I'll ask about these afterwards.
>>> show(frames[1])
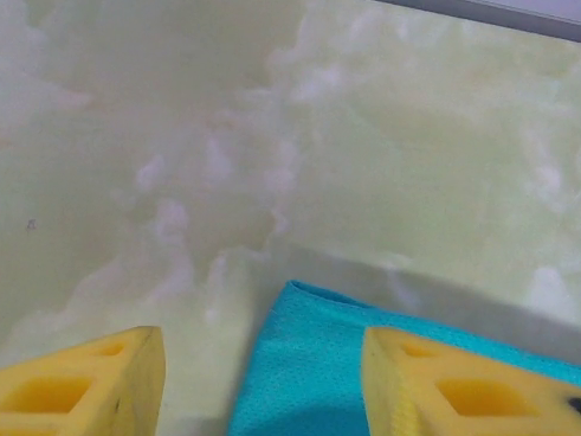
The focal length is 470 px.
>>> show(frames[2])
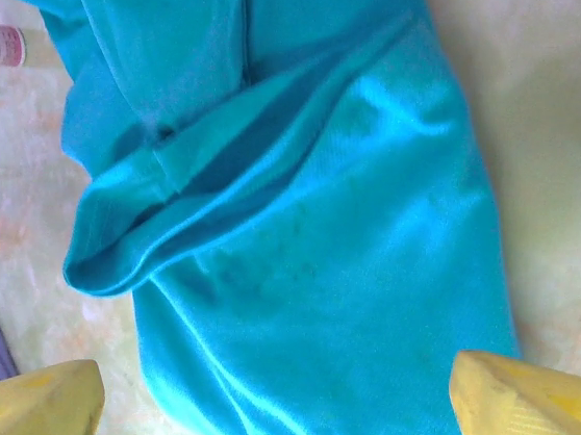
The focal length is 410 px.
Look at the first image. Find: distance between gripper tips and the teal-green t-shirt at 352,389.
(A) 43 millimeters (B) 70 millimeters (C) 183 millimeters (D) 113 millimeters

(A) 43 millimeters

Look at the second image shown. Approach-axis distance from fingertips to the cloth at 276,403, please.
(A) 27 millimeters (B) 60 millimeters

(B) 60 millimeters

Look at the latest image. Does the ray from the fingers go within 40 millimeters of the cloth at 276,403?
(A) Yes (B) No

(B) No

